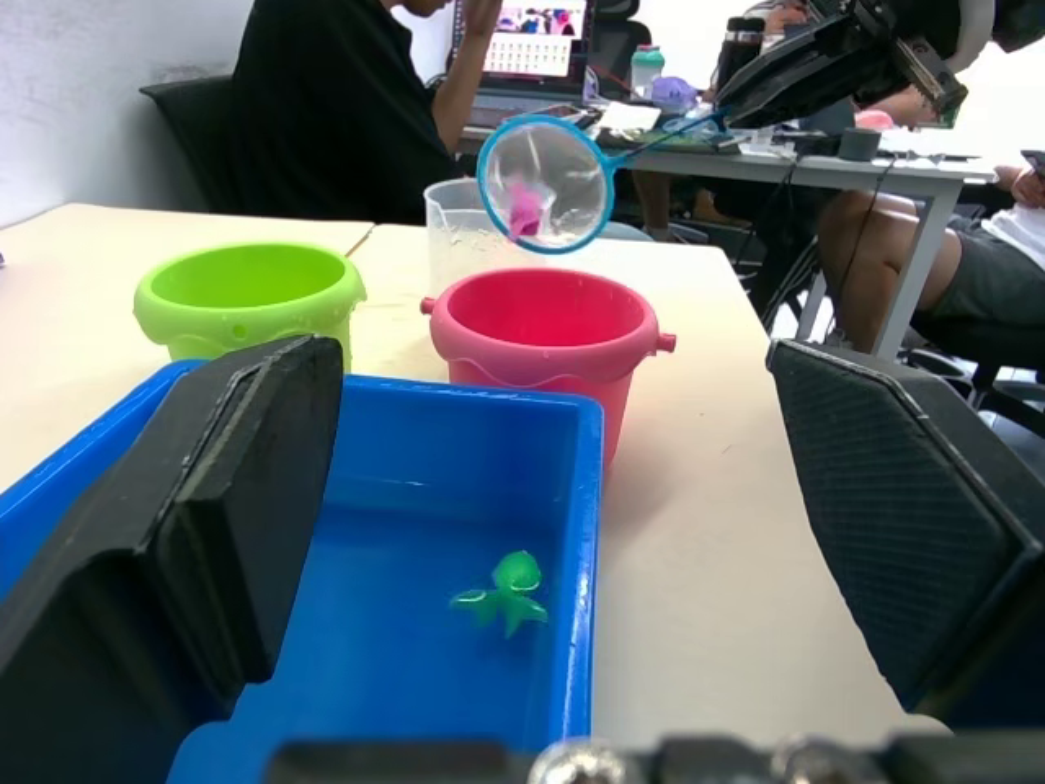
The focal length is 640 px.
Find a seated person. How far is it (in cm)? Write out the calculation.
Pixel: (351, 113)
Edges: (227, 99), (469, 113)
Size in the image = sqrt((469 - 227)^2 + (113 - 99)^2) = 242 px
Physical size ≈ 36.2 cm
Depth = focal length * physical size / size in the image = 640 * 36.2 / 242 = 95.7 cm
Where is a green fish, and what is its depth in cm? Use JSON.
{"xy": [508, 590], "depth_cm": 23.5}
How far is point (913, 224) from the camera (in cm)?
122.3
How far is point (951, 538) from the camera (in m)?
0.062
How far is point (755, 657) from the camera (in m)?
0.242
